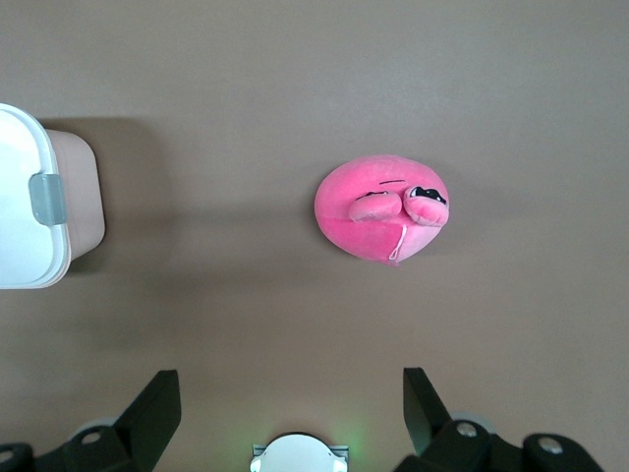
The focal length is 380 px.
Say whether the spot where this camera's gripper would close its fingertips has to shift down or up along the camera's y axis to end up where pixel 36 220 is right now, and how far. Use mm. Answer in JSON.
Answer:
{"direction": "up", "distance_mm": 81}

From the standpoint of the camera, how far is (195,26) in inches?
22.39

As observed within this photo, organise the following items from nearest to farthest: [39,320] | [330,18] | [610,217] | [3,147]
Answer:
[3,147], [330,18], [610,217], [39,320]

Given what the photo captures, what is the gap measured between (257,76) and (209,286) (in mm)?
357

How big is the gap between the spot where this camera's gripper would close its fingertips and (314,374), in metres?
0.565

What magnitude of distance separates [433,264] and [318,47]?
0.388m

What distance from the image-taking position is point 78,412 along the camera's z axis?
2.438ft

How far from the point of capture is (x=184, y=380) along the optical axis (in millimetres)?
714

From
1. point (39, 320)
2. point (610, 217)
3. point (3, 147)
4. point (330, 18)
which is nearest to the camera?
point (3, 147)

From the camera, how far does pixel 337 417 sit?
71.6cm

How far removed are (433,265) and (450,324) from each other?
111 millimetres

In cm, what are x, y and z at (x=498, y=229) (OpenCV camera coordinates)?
(29.6, -1.3, 61.7)

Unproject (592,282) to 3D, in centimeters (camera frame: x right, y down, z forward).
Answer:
(46.0, 7.5, 62.9)

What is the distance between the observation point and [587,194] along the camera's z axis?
0.597 meters

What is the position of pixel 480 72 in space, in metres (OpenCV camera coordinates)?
(0.244, -0.247, 0.564)

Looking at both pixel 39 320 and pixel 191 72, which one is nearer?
pixel 191 72

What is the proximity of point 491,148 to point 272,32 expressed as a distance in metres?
0.378

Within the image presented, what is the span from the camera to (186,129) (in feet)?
1.984

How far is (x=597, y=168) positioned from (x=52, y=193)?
783 mm

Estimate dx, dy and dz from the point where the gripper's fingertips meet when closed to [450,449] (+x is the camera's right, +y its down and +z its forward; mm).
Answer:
(45, -5, -67)

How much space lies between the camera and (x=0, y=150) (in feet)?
1.544

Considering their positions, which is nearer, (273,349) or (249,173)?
(249,173)

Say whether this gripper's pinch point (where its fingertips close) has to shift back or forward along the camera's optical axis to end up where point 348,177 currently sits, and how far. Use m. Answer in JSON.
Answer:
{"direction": "forward", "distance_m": 0.349}

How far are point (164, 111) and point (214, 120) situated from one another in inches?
3.21

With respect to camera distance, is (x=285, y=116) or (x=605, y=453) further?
(x=605, y=453)

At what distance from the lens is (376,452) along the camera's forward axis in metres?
0.730

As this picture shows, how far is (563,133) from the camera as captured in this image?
1.894 feet
